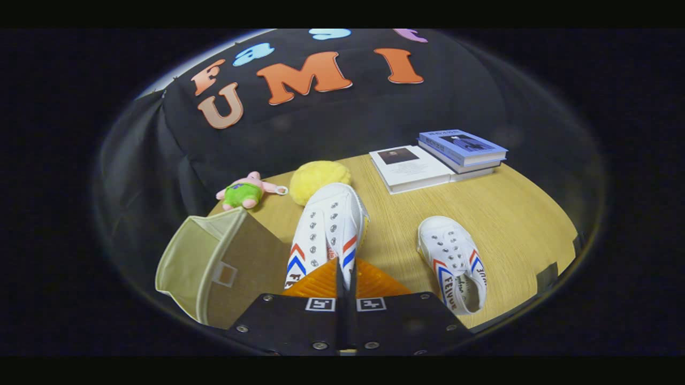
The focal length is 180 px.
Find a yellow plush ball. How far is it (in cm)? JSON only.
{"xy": [319, 172], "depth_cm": 40.1}
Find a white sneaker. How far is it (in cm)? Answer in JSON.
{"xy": [446, 246], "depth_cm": 22.1}
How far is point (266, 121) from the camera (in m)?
0.66
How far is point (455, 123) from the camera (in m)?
0.69
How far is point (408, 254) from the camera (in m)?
0.27
